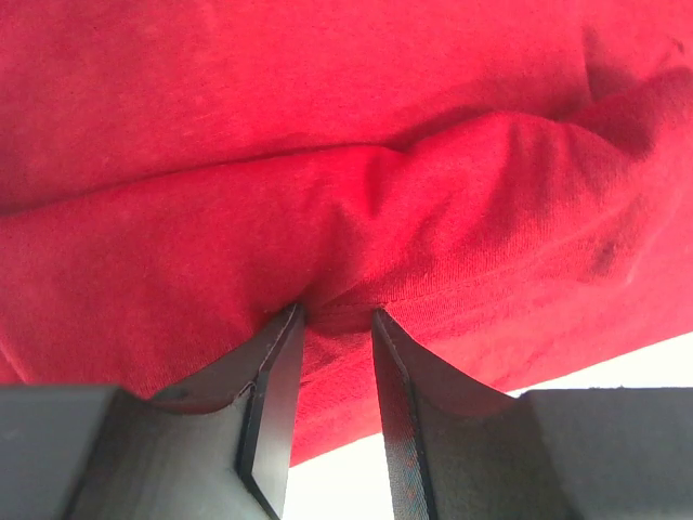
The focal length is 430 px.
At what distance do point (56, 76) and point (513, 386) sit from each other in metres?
0.192

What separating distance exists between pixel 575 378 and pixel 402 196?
0.510ft

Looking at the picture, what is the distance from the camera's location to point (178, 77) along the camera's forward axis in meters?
0.109

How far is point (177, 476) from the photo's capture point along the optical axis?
0.045 m

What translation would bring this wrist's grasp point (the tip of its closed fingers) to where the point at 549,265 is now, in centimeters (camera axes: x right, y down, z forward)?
(7.8, -1.7, 0.4)

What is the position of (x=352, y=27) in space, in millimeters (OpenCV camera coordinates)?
(4, -64, 114)

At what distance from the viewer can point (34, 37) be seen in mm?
99

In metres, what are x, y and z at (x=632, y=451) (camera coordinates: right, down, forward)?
(0.021, 0.013, 0.030)

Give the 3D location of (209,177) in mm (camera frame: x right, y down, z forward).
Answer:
(-36, -24, 119)

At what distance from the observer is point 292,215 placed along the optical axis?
0.124m

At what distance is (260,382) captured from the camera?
0.081 meters

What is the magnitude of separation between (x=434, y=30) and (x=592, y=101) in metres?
0.063

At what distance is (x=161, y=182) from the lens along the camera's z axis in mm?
117

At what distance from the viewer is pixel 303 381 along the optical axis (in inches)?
5.83

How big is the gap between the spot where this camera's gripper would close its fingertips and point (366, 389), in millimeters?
32

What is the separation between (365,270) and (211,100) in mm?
65

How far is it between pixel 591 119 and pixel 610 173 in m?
0.019

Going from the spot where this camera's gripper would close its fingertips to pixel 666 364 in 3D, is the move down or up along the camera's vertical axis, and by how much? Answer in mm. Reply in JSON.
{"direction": "down", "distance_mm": 37}

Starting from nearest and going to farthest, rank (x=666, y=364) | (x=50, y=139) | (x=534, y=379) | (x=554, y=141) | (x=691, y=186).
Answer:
(x=50, y=139), (x=554, y=141), (x=691, y=186), (x=534, y=379), (x=666, y=364)

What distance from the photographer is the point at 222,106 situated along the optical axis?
114 mm

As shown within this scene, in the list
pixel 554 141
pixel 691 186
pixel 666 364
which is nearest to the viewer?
pixel 554 141

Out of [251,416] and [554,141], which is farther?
[554,141]

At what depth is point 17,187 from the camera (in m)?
0.112

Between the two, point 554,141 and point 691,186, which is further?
point 691,186

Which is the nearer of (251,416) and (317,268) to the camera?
(251,416)

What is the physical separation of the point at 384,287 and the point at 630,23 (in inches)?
4.37

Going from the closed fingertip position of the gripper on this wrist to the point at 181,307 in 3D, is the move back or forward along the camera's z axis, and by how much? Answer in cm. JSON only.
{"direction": "back", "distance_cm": 2.2}
